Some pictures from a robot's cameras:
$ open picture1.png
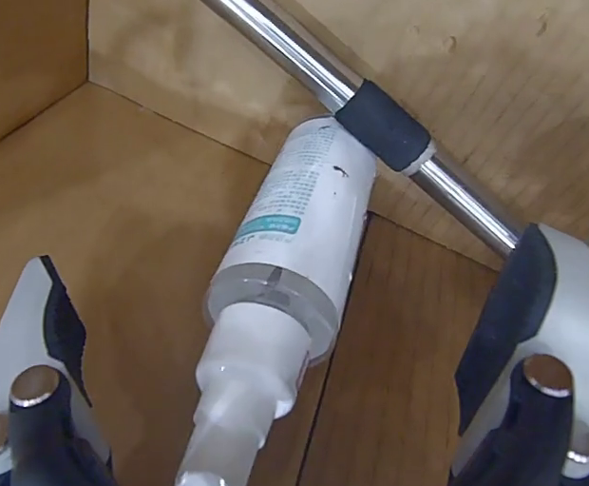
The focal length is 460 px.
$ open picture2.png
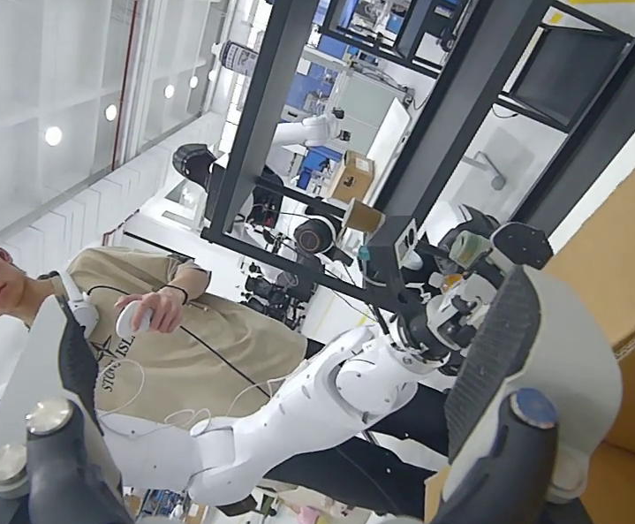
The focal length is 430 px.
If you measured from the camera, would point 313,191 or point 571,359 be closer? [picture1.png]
point 571,359
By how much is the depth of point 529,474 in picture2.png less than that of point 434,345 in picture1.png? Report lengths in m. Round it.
0.11
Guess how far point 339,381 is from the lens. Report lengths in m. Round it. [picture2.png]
0.53
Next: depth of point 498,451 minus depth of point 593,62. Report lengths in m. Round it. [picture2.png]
-1.47
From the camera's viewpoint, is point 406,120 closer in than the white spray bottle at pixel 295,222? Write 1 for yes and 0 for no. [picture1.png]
0
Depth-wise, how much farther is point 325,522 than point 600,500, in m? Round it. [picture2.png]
1.12
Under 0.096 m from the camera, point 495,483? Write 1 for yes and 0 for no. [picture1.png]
1
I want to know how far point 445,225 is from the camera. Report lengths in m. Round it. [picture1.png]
0.20
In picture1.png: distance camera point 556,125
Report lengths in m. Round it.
0.16
